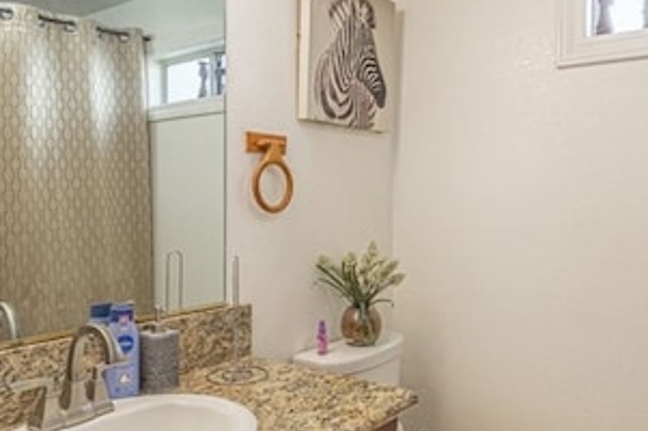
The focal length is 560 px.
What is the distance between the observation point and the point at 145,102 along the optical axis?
57.7 inches

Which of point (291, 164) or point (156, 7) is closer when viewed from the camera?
point (156, 7)

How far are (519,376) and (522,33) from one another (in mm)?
1214

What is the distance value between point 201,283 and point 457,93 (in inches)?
46.3

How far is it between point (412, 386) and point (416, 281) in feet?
1.42

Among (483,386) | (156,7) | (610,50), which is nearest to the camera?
(156,7)

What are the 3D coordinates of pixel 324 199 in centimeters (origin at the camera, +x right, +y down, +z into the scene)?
(1, -6, 197)

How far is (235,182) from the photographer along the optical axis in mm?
1643

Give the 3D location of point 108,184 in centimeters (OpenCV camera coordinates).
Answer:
(-51, -8, 141)

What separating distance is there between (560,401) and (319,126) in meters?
1.25

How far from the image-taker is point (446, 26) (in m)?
2.11

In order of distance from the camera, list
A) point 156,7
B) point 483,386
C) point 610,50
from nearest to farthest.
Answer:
point 156,7 → point 610,50 → point 483,386

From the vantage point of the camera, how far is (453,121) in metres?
2.10

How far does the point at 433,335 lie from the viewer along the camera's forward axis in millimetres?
2175

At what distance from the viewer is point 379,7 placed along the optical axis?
2089 millimetres

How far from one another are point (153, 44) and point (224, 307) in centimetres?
71

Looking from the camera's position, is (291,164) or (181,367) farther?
(291,164)

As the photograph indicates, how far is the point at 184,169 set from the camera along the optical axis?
1.55 meters

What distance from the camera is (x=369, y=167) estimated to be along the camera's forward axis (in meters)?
2.17

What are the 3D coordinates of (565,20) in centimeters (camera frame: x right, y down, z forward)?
(82, -66, 181)

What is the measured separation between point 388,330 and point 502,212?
0.65 meters

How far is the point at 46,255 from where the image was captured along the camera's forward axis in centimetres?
128

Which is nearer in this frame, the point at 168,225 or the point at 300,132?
the point at 168,225
